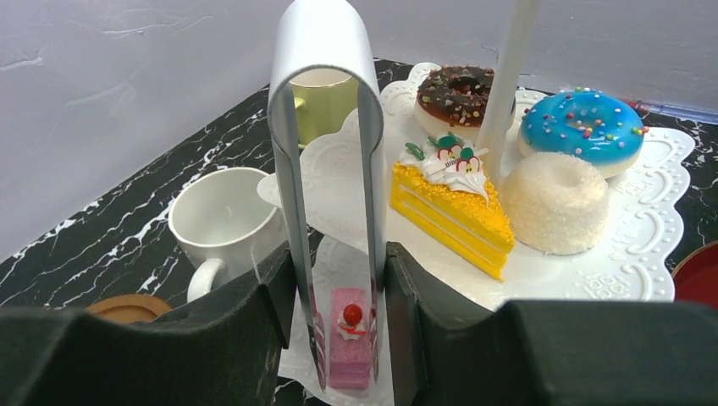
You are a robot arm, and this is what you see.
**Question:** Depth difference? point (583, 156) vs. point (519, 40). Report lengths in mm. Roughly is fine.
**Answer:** Looks like 38 millimeters.

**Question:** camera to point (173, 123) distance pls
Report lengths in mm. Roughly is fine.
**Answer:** About 543 millimeters.

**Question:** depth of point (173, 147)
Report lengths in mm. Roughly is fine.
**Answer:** The depth is 500 millimeters.

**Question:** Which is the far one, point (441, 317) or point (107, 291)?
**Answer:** Farther: point (107, 291)

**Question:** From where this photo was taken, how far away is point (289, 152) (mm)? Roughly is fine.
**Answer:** Depth: 97 millimeters.

